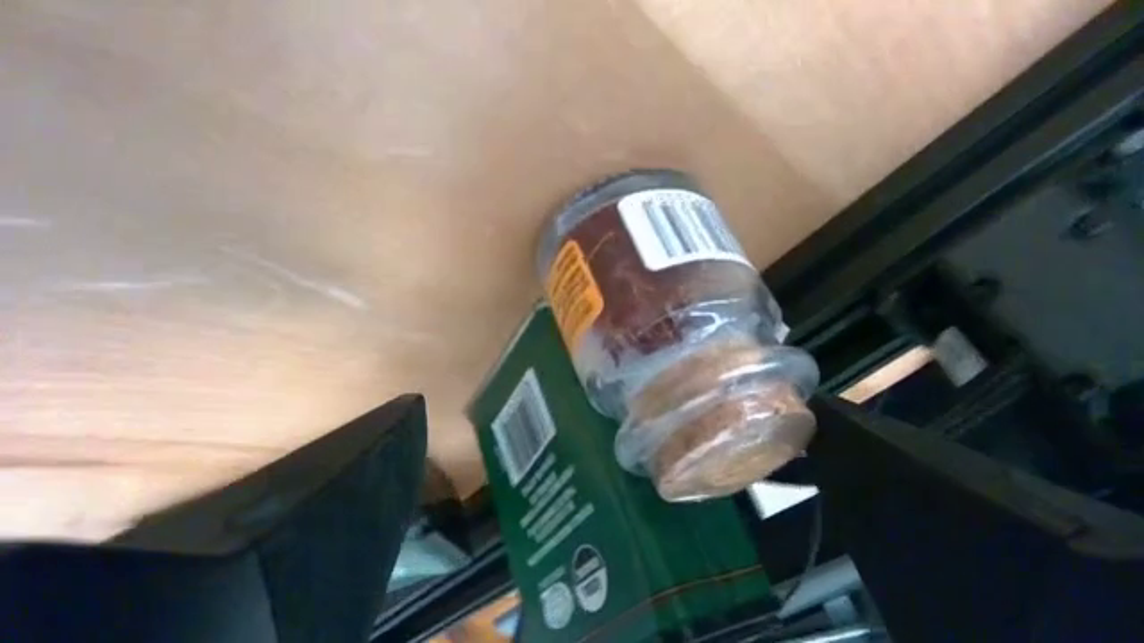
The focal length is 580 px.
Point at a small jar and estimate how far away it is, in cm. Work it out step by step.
Position in the image: (665, 309)
Opposite edges: (580, 193), (758, 480)
Size in pixels = √((758 − 580)² + (480 − 193)²) = 338 px
True size ≈ 6.5 cm
Depth = focal length × true size / size in pixels = 580 × 6.5 / 338 = 11.2 cm
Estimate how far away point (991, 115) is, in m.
0.134
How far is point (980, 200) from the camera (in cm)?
13.3
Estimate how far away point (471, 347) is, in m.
0.150
